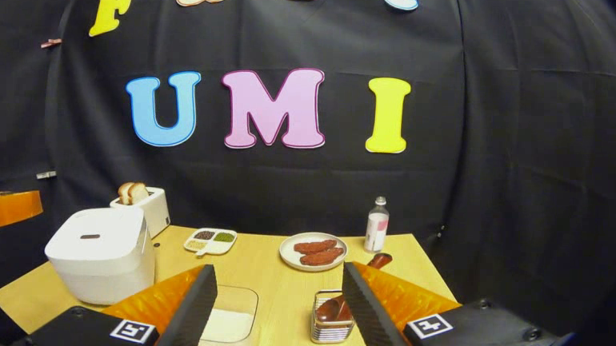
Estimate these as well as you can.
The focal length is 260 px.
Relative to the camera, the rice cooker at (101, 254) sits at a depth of 343 millimeters.
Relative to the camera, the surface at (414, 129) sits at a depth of 918 millimeters.
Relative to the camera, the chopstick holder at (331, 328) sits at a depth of 361 millimeters.
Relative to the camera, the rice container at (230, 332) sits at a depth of 384 millimeters.
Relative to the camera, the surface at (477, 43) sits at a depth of 793 millimeters.
